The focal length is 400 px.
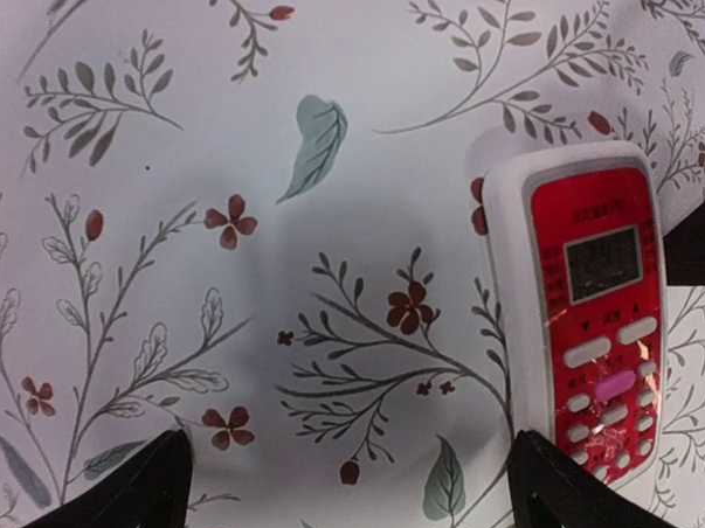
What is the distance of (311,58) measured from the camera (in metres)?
0.093

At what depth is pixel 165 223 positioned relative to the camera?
9.2 cm

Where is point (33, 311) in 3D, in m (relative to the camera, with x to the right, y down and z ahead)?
(-0.092, 0.014, 0.089)

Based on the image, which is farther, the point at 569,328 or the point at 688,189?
the point at 688,189

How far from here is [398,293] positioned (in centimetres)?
10.0

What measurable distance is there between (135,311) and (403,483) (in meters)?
0.089

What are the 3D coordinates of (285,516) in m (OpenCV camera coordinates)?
(-0.020, 0.075, 0.101)

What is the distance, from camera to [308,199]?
9.5 cm

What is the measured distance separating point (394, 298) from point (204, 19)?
9.1 centimetres

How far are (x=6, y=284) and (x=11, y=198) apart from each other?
0.026m

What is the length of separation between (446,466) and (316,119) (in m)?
0.103

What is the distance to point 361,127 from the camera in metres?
0.095

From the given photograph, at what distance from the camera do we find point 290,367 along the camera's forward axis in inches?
3.86

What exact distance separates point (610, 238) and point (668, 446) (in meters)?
0.109

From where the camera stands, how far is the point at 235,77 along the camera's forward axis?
91 mm

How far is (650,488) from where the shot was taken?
0.118 metres

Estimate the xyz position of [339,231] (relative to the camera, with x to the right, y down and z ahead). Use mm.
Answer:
(-3, -8, 97)

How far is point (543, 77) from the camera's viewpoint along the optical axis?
0.327 feet

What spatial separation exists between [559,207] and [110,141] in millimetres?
115
